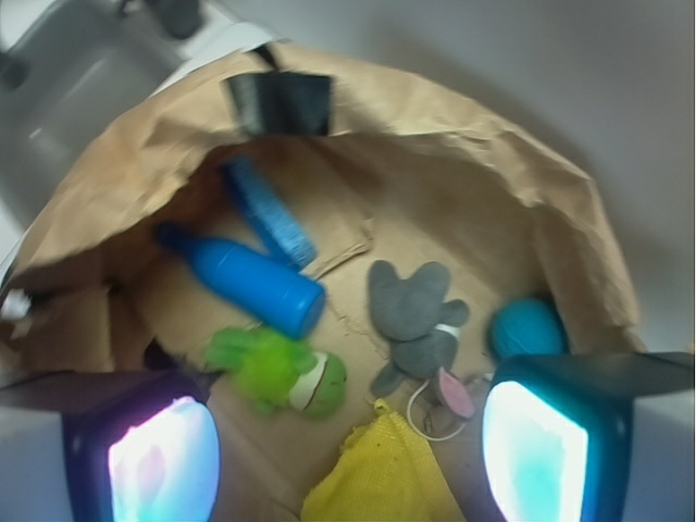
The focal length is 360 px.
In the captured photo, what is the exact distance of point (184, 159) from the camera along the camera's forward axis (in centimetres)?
13.2

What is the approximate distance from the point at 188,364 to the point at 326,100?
163 mm

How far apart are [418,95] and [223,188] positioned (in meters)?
0.13

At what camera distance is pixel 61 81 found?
323 mm

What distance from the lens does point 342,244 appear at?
0.21 meters

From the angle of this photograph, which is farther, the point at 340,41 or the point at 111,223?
the point at 340,41

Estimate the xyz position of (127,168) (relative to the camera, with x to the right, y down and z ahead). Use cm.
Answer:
(-7.4, -3.6, 12.7)

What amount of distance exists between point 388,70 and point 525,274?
0.443ft

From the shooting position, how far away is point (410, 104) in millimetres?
129

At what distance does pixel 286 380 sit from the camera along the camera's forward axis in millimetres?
179

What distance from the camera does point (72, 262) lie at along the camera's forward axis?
137 mm

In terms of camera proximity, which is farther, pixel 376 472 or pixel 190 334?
pixel 190 334

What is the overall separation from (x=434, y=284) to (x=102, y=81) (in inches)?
14.50

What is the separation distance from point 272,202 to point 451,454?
177mm

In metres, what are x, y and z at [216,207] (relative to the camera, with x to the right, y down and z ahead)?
(-0.069, -0.036, 0.218)

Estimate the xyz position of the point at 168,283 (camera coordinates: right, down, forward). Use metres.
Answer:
(-0.098, 0.010, 0.215)

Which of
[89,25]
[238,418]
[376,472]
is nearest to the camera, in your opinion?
[376,472]

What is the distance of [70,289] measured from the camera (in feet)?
0.47

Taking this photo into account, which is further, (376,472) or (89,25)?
(89,25)

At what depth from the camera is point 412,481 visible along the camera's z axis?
0.18 m

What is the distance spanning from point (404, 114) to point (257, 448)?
19.3 cm

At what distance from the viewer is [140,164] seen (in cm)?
12.6

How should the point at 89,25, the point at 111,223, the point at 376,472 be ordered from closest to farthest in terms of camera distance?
the point at 111,223, the point at 376,472, the point at 89,25
